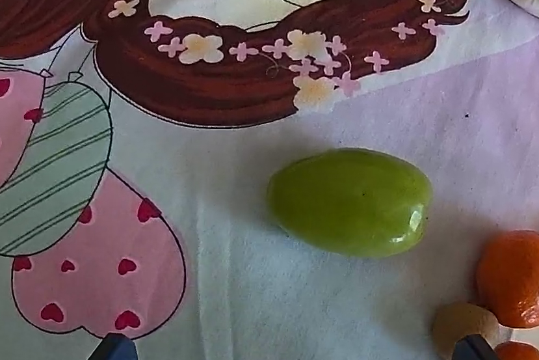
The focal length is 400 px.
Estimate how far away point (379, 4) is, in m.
0.157
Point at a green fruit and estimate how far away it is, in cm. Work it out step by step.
Pixel: (342, 200)
Opposite edges: (269, 182), (425, 217)
Size in the image = √((425 - 269)² + (217 - 182)²) = 160 px
Real size ≈ 5.2 cm
Depth = focal length × real size / size in the image = 400 × 5.2 / 160 = 13.0 cm
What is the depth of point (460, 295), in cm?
15.1
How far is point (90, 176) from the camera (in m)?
0.129
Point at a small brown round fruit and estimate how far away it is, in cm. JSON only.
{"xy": [458, 321], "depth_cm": 13.6}
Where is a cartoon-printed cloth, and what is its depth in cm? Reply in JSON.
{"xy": [46, 89], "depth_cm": 12.9}
